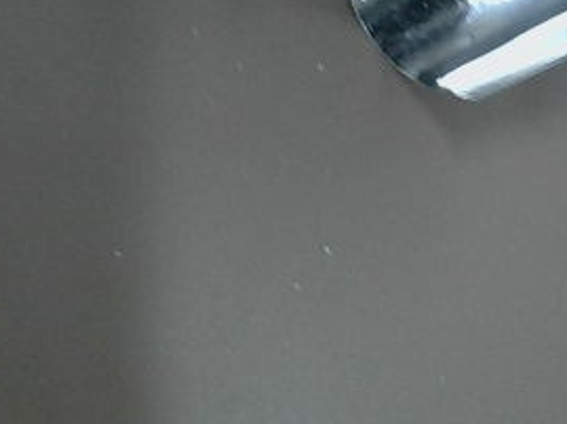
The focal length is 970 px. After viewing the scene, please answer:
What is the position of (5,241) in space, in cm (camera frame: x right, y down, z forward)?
(-9.3, 0.9, 34.1)

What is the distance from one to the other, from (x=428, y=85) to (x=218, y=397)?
13.0cm

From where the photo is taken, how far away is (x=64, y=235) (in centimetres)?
34.0

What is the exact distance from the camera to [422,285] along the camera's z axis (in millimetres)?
340

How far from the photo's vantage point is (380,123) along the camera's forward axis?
33.3 cm

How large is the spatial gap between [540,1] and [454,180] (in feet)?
0.225

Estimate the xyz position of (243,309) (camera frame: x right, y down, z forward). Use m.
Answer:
(-0.013, 0.033, 0.342)

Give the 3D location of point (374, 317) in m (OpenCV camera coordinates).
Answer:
(0.032, 0.037, 0.341)

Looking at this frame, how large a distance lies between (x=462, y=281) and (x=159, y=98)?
122 millimetres

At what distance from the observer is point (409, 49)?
31.9 centimetres

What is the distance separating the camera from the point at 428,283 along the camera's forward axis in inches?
13.37

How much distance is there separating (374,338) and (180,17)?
0.422 ft

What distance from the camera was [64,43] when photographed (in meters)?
0.332

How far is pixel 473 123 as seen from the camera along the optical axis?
33.2 centimetres

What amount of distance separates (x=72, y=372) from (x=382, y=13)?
16.1 centimetres

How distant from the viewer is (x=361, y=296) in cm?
34.1

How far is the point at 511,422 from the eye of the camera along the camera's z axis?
1.134 ft

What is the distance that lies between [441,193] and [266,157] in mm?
62
